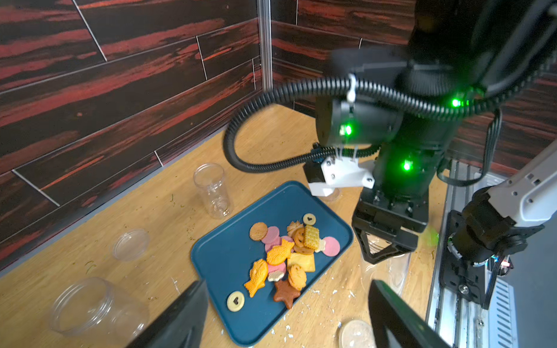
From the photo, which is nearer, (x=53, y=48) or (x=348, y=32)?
(x=53, y=48)

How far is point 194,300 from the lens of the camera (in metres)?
0.083

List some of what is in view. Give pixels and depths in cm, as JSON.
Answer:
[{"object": "cookies", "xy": [285, 253], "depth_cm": 40.1}, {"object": "lid", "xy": [130, 244], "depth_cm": 44.1}, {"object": "blue tray", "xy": [227, 259], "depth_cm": 41.5}]

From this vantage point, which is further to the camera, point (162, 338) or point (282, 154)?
point (282, 154)

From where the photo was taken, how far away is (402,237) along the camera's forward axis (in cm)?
19.8

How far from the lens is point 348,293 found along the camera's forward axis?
0.374 m

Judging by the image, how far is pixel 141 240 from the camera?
44.7cm

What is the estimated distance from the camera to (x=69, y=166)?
17.03 inches

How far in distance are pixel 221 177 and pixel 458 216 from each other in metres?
0.565

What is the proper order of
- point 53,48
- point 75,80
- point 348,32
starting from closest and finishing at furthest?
1. point 53,48
2. point 75,80
3. point 348,32

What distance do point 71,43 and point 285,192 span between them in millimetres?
494

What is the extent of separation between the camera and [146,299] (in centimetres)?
37.1

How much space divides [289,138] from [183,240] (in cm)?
43.5

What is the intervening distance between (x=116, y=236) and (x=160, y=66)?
389 mm

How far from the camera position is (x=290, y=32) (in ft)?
2.276

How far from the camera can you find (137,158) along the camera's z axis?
0.544m

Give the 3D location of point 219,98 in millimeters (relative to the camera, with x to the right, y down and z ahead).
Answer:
(-202, -244, 706)

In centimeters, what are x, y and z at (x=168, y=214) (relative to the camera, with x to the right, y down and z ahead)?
(-26.6, 9.3, 49.2)
